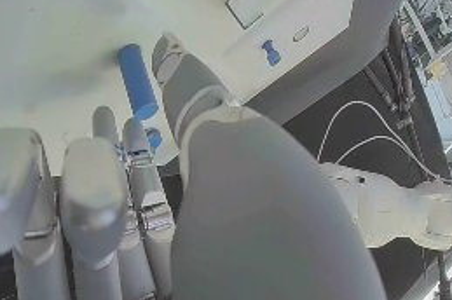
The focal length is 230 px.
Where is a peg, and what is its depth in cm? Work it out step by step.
Location: (138, 82)
Edge pixels: (125, 45), (148, 117)
Size in the image = sqrt((148 - 125)^2 + (117 - 45)^2) = 76 px
Physical size ≈ 4.2 cm
Depth = focal length * physical size / size in the image = 230 * 4.2 / 76 = 12.7 cm
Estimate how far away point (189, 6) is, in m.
0.149
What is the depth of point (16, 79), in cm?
12.1
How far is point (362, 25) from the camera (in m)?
0.311
